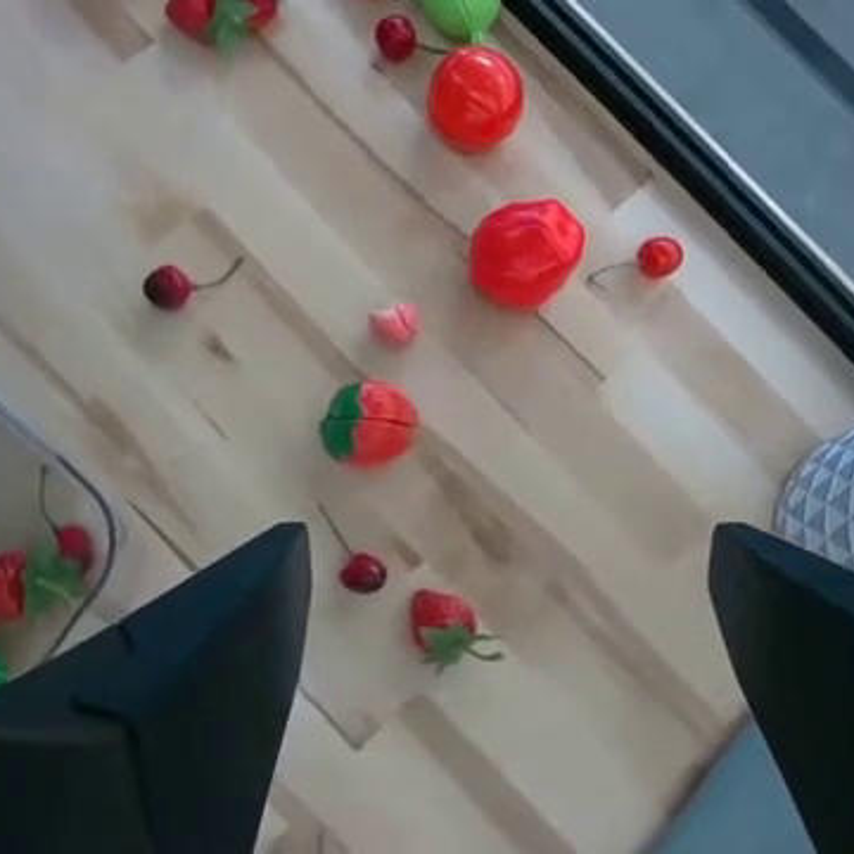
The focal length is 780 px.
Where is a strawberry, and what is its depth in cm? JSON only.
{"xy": [444, 620], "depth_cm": 36.8}
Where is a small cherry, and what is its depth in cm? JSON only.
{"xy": [169, 285], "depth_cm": 39.1}
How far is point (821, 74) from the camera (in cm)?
163.2
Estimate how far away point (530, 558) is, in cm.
41.1
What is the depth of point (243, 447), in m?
0.398
